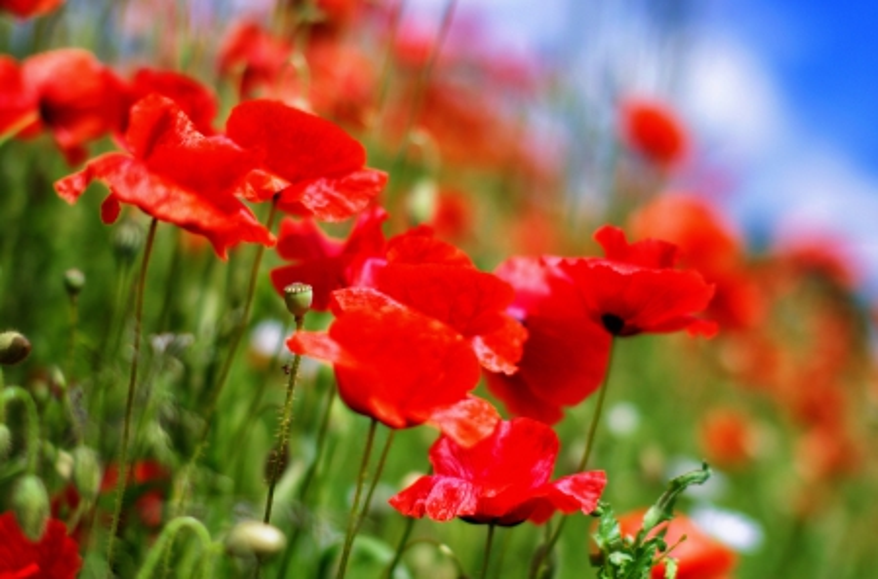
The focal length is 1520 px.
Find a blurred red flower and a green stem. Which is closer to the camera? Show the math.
Blurred red flower: at (590, 316), depth ≈ 58.2 cm
Green stem: at (131, 398), depth ≈ 52.7 cm
Depths: 52.7 < 58.2
Closer: green stem
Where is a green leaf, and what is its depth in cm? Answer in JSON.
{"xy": [672, 498], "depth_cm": 52.2}
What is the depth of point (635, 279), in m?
0.545
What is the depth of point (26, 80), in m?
0.698
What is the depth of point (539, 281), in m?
0.594
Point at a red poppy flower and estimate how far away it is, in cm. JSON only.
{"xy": [174, 178], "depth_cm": 50.6}
